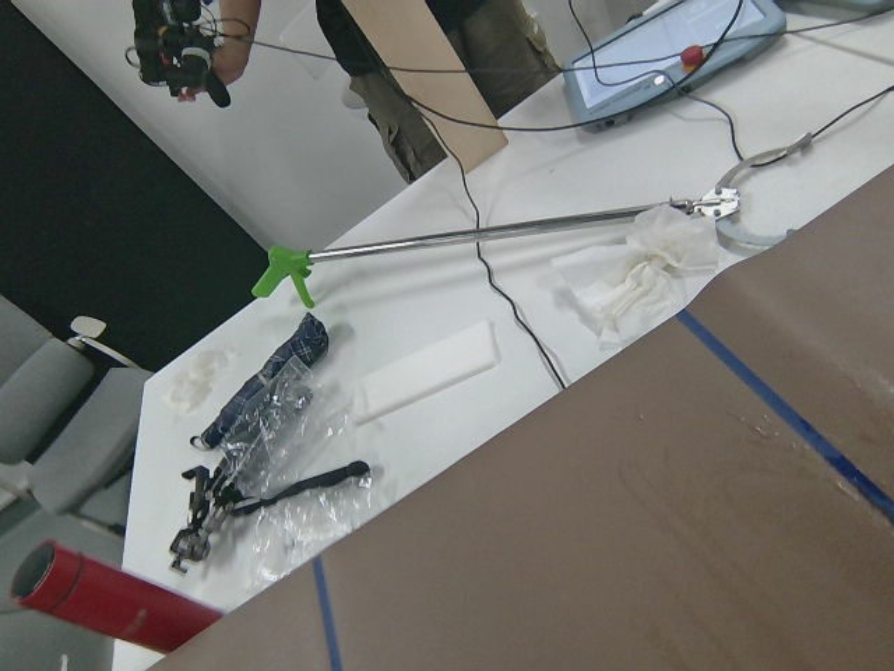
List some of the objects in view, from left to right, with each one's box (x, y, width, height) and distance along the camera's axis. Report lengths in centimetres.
1. red cylinder: [11, 541, 211, 112]; 54.2 cm
2. brown cardboard sheet: [155, 203, 739, 468]; 46.4 cm
3. crumpled white tissue: [162, 349, 73, 66]; 108.8 cm
4. folded dark blue umbrella: [191, 313, 137, 136]; 95.5 cm
5. clear plastic bag: [221, 358, 163, 231]; 85.6 cm
6. green reacher grabber tool: [251, 189, 488, 119]; 102.0 cm
7. brown cardboard sheet: [344, 0, 164, 171]; 93.4 cm
8. white foam block: [353, 320, 146, 105]; 82.3 cm
9. crumpled white tissue: [552, 205, 167, 143]; 72.6 cm
10. teach pendant tablet: [564, 0, 221, 130]; 93.7 cm
11. brown cardboard sheet: [689, 168, 205, 327]; 49.0 cm

